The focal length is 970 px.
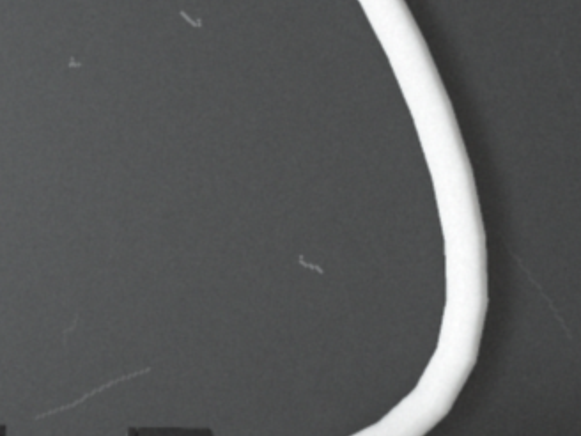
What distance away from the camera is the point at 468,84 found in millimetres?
175

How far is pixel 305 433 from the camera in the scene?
0.176m

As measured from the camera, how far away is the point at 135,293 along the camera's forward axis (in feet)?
0.575

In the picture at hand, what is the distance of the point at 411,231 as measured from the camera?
176 millimetres

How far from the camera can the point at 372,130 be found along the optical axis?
0.574 feet

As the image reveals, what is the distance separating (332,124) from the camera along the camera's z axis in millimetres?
175

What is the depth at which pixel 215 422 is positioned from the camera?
17.6 cm

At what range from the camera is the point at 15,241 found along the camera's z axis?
175 millimetres

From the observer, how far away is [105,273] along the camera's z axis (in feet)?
0.574
